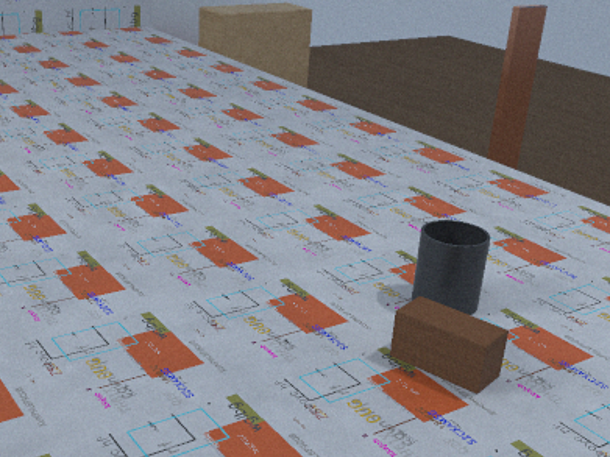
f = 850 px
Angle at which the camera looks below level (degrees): 23 deg
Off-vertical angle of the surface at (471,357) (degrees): 0 deg
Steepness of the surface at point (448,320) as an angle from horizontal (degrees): 1 deg
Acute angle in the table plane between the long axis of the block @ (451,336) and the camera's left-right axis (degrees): 38 deg
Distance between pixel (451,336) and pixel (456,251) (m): 0.123 m
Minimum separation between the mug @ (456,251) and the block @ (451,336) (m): 0.060 m
